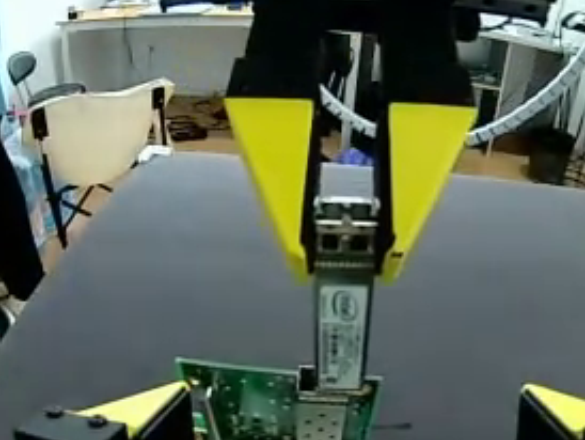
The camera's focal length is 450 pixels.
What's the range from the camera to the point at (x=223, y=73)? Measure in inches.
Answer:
The distance between the lens and the point at (x=223, y=73) is 112.2 in.
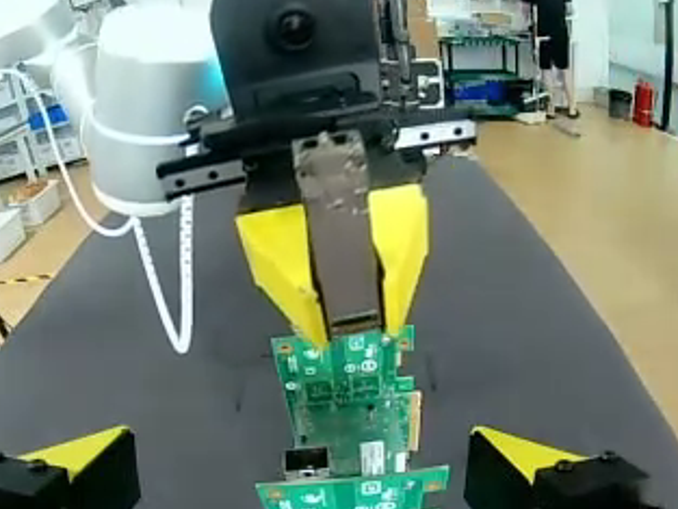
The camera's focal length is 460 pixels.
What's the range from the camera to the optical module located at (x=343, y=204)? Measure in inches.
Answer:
The distance between the lens and the optical module located at (x=343, y=204) is 3.8 in.
